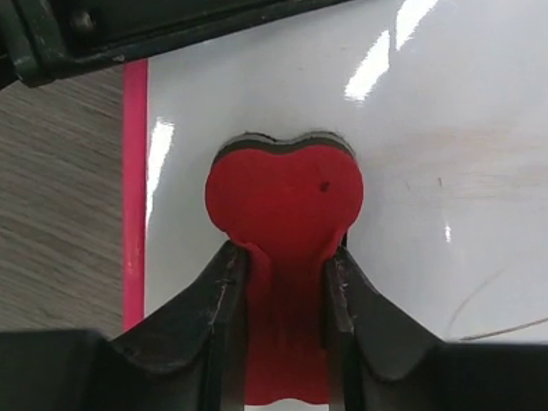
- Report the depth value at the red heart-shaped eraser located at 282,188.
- About 0.132 metres.
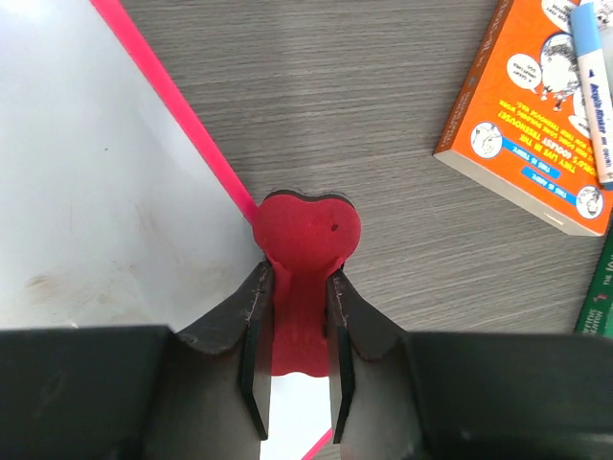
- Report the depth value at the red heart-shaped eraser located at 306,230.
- About 0.131 metres.
